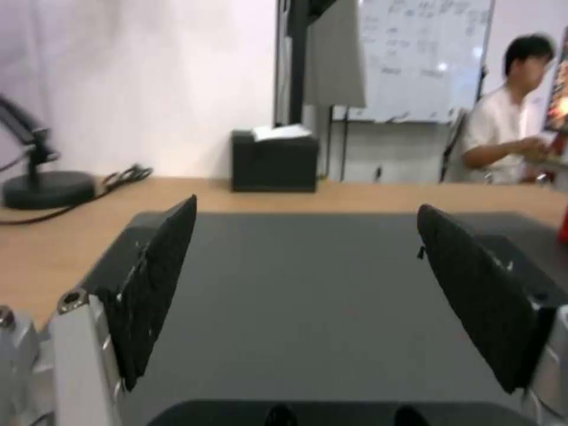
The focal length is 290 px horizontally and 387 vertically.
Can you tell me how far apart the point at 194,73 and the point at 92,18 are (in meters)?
0.238

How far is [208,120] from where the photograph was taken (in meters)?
0.753

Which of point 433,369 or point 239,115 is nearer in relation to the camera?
point 433,369

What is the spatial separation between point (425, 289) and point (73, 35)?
823 millimetres

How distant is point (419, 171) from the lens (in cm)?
328.6

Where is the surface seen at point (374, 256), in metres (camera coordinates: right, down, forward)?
(0.136, 0.048, 0.429)

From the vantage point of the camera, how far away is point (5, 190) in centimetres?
51.2

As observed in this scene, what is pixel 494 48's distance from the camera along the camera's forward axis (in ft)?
9.540

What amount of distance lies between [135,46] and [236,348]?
659 millimetres

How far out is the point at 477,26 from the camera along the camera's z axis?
9.256ft

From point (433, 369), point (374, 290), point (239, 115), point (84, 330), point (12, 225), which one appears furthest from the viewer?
point (239, 115)

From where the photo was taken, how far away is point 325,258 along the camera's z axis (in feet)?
1.366

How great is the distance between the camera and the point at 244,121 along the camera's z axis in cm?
77.2

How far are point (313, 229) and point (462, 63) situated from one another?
3.205 metres

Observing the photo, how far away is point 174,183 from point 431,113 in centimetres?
299.2

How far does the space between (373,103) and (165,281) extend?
3.045 m

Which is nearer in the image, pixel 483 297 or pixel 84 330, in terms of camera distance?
pixel 84 330

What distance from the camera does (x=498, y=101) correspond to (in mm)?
1887

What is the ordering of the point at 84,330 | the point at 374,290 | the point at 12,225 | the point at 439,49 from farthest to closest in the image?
1. the point at 439,49
2. the point at 12,225
3. the point at 374,290
4. the point at 84,330

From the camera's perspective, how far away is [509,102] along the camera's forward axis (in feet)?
6.199

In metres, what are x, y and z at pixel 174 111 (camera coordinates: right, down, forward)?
(-0.278, -0.196, 0.732)

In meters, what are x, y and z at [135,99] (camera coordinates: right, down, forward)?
(-0.368, -0.214, 0.708)

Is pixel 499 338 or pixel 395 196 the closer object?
pixel 499 338
